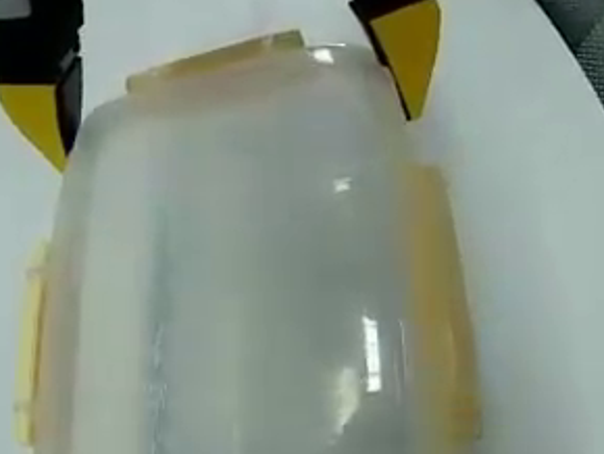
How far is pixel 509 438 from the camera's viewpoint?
0.13 m

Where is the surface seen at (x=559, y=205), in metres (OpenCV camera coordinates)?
(0.108, -0.013, 0.164)

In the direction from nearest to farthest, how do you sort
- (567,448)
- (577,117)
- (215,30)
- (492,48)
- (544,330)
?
(567,448)
(544,330)
(577,117)
(492,48)
(215,30)

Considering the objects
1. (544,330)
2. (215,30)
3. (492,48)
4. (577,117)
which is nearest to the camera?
(544,330)

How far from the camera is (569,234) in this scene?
0.518ft

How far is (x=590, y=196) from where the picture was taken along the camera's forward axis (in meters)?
0.16

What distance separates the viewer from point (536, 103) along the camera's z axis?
18.8 cm

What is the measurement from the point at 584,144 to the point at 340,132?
11.9 centimetres

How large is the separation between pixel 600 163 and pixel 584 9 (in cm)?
11.6

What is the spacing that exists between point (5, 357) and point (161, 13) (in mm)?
259

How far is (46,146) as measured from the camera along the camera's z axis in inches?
5.05

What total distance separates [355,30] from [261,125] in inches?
4.58

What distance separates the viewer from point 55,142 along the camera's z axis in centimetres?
12.7

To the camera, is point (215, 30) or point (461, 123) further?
point (215, 30)

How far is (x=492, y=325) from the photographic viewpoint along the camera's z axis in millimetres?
150

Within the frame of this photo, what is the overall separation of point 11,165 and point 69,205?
0.565 ft

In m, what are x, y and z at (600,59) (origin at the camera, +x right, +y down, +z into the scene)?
(0.176, -0.106, 0.204)

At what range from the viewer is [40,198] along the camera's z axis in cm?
23.8

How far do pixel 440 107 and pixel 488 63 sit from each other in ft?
0.14

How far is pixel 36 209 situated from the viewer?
235 millimetres

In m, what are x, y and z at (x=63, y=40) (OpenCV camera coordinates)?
(-0.067, -0.057, 0.107)

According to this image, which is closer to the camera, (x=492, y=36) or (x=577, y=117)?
(x=577, y=117)

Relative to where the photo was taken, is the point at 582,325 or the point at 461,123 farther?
the point at 461,123
